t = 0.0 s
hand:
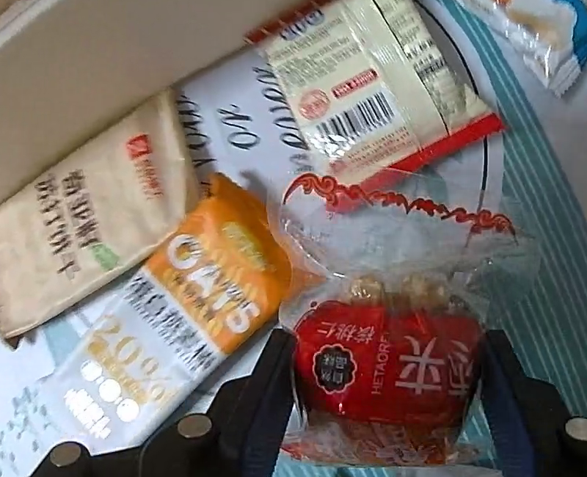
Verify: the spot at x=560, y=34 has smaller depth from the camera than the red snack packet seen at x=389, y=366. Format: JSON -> {"estimate": false}
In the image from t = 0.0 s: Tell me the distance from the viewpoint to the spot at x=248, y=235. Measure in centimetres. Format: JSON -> {"estimate_cm": 15.0}
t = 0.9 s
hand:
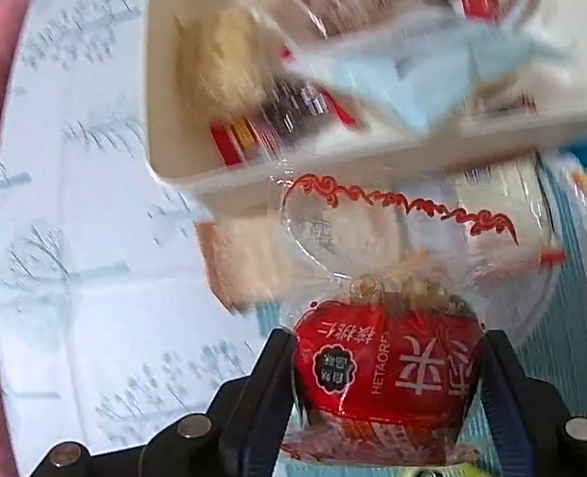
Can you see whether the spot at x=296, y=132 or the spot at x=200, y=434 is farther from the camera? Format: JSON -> {"estimate": "spot at x=296, y=132"}
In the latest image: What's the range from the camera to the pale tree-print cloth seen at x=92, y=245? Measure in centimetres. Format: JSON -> {"estimate_cm": 30.7}
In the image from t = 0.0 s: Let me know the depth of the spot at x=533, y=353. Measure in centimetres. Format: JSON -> {"estimate_cm": 14.9}
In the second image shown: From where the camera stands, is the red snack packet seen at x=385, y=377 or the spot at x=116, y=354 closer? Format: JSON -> {"estimate": "red snack packet seen at x=385, y=377"}
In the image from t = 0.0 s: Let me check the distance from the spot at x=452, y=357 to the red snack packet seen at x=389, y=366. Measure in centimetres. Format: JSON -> {"estimate_cm": 1.5}
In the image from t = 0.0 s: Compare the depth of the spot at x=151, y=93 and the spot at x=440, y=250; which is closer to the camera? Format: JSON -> {"estimate": "spot at x=440, y=250"}
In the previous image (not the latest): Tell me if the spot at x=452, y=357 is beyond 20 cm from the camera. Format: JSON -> {"estimate": false}
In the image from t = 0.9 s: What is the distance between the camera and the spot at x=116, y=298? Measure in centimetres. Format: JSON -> {"estimate_cm": 29.7}
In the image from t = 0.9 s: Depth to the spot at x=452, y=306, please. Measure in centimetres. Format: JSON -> {"estimate_cm": 10.9}
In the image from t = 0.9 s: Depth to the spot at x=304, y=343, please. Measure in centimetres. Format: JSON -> {"estimate_cm": 10.6}
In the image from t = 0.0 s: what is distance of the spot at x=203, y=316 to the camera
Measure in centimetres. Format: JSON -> {"estimate_cm": 14.9}
